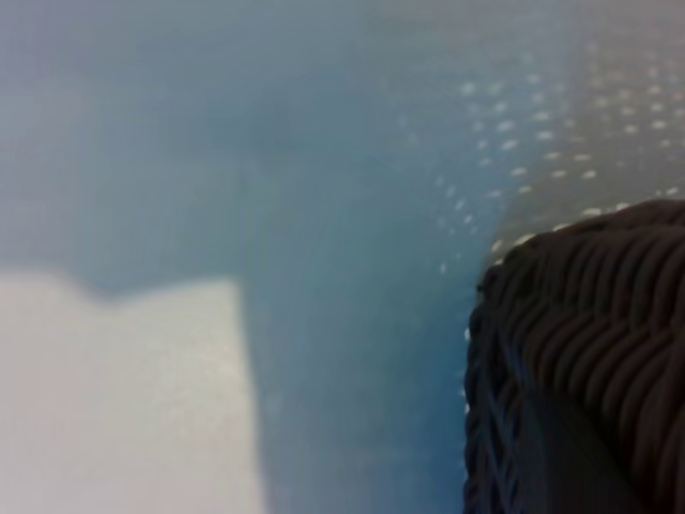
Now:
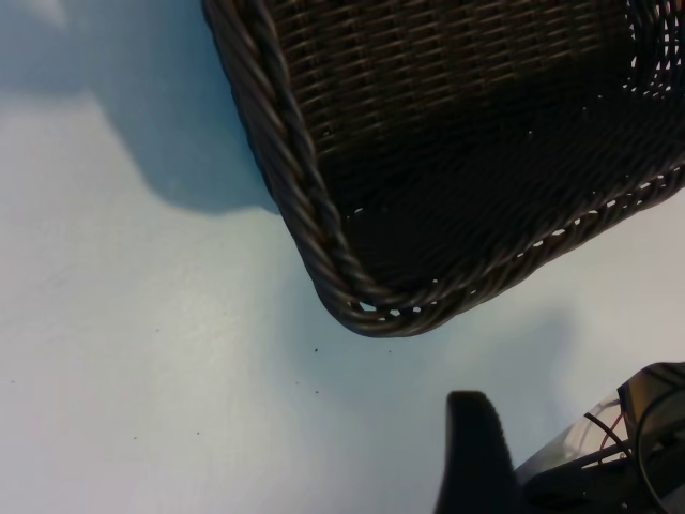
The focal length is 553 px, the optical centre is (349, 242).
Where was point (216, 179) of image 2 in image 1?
out of view
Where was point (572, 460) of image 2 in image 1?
out of view
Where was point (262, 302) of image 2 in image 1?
out of view
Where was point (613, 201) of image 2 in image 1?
out of view
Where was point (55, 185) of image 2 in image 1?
out of view
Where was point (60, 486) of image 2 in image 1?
out of view
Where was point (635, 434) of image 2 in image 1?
out of view
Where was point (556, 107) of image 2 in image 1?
out of view
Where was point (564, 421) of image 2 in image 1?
out of view
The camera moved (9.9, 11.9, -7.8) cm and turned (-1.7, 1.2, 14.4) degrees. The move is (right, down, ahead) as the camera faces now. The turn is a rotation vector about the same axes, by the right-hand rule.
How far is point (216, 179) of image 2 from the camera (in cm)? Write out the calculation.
In image 1: out of view, so can't triangulate
Estimated depth ≈ 22.9 cm
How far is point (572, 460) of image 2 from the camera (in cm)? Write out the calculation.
In image 1: out of view, so can't triangulate
Estimated depth ≈ 39.1 cm
